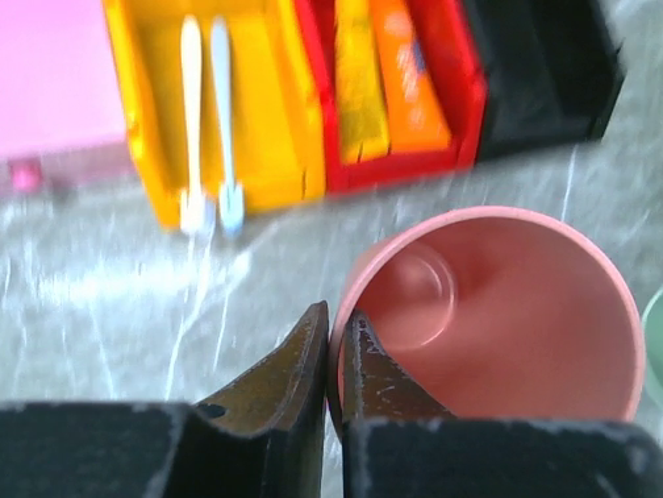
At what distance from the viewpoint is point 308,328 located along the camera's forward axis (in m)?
0.120

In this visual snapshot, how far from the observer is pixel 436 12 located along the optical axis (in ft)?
1.271

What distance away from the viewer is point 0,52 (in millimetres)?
397

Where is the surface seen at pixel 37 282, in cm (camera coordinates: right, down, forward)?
(-21.1, 2.4, 38.0)

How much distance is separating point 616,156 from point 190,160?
1.227 feet

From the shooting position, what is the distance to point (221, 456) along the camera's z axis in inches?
1.60

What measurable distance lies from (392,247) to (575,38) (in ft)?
1.254

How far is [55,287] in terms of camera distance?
1.250ft

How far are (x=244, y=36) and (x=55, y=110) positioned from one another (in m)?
0.154

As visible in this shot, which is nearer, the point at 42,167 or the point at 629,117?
the point at 42,167

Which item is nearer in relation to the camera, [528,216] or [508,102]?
[528,216]

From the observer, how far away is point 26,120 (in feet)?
1.287

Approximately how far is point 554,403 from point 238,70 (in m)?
0.353

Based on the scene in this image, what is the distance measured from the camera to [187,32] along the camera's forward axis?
1.339ft

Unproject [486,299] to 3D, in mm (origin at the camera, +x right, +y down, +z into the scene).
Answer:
(62, 20, 202)

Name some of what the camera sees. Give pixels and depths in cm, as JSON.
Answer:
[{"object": "pink cup", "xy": [495, 319], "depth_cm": 19.7}]

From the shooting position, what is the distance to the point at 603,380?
0.148 m

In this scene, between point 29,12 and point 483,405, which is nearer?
point 483,405
